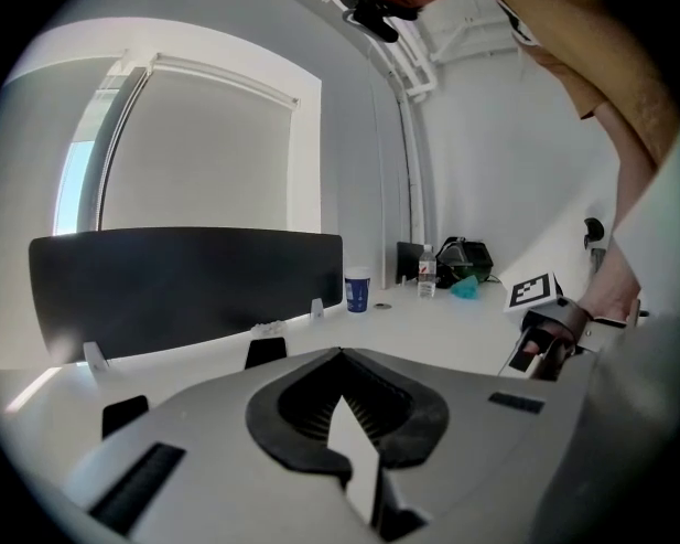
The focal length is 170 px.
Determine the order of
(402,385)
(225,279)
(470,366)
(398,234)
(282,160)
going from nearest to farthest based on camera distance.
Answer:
(402,385) < (470,366) < (225,279) < (282,160) < (398,234)

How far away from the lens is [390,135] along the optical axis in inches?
42.30

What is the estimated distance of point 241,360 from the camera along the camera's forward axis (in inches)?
10.13

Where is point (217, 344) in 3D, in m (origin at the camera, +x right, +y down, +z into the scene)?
(-0.261, 0.156, 0.292)

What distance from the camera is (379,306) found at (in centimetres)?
58.6

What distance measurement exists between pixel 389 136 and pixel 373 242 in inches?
36.77

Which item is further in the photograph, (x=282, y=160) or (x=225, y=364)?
(x=282, y=160)

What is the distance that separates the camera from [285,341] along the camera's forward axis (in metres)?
0.341

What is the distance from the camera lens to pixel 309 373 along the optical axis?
7.6 cm

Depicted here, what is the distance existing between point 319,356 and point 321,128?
0.769 metres

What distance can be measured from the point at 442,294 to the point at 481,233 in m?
1.196

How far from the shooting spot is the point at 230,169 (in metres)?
0.488

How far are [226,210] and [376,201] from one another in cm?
76.7

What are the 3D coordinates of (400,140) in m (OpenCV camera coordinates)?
(0.552, -1.204, 1.237)

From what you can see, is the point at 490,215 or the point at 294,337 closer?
the point at 294,337

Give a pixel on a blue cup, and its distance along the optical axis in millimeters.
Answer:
(356, 290), 486 millimeters

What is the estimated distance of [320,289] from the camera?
0.499 meters

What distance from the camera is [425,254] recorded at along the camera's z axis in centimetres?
64.0

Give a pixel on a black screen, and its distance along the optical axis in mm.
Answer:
(187,283), 253 mm
